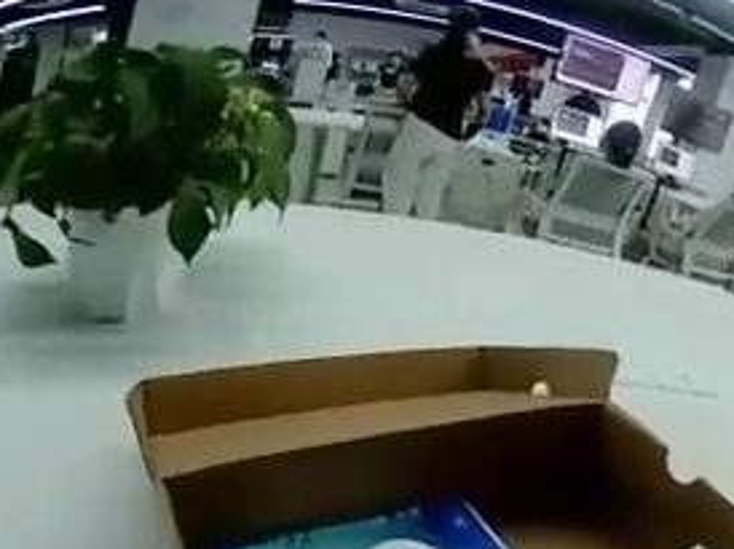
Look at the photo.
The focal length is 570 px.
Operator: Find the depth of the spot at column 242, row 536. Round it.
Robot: Approx. 27 centimetres.
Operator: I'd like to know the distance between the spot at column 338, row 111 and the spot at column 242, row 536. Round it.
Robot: Approx. 514 centimetres.
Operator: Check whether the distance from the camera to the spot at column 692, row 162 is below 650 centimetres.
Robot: Yes.
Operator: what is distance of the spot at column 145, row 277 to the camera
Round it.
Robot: Approx. 59 centimetres.
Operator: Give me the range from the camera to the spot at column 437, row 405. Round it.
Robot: Approx. 40 centimetres.
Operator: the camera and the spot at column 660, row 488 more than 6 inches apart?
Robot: Yes.
